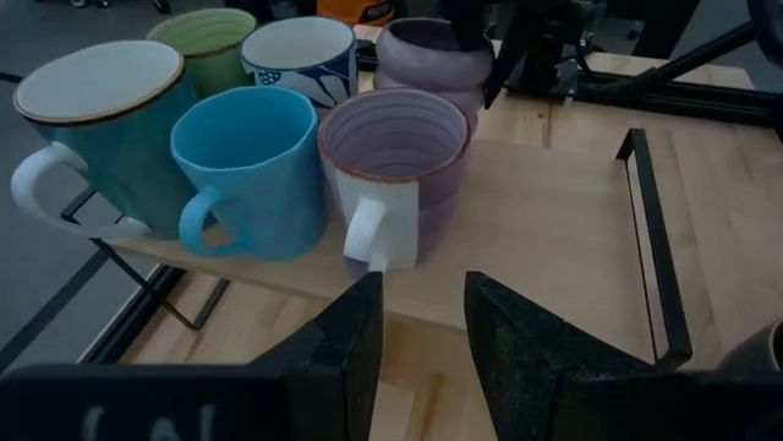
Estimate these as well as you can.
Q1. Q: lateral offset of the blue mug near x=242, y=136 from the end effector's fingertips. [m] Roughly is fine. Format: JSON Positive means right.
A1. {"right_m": -0.12}

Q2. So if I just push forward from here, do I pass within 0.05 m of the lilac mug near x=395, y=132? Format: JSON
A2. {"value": true}

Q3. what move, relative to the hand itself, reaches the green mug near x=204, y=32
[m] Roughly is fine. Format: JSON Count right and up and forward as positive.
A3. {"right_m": -0.16, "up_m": 0.09, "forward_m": 0.24}

